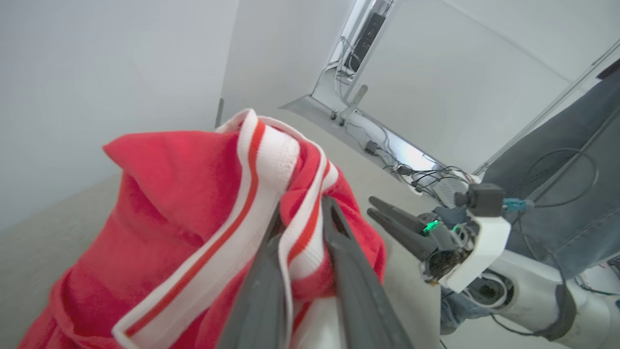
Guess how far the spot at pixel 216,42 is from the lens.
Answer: 39.5 centimetres or so.
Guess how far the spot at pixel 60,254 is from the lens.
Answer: 21.2 centimetres or so.
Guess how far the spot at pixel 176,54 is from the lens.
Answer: 34.7 centimetres or so.
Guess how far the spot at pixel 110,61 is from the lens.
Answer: 27.8 centimetres or so.
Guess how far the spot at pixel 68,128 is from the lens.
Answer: 28.0 centimetres or so.
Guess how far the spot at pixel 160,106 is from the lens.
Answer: 37.7 centimetres or so.
